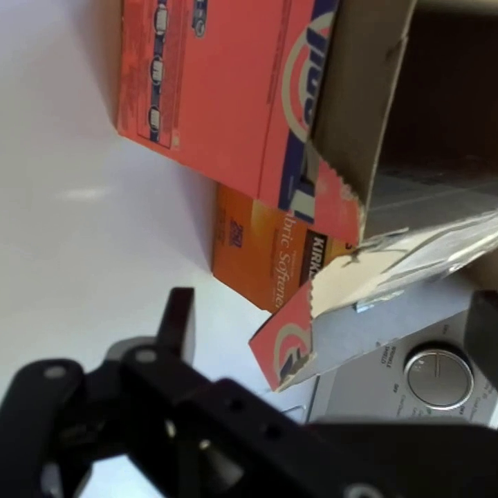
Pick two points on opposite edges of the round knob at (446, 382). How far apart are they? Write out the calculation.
Actual size ~ 7.3 cm
Endpoints: (413, 349), (465, 401)
Size in the image = sqrt((465 - 413)**2 + (401 - 349)**2) = 74 px
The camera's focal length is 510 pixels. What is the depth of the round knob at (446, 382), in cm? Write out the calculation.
Depth = focal length * actual size / size in the image = 510 * 7.3 / 74 = 50.3 cm
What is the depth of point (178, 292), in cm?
15.0
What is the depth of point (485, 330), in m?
0.148
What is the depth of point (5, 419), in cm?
9.3
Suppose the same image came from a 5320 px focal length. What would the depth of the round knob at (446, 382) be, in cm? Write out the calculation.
Depth = focal length * actual size / size in the image = 5320 * 7.3 / 74 = 524.8 cm
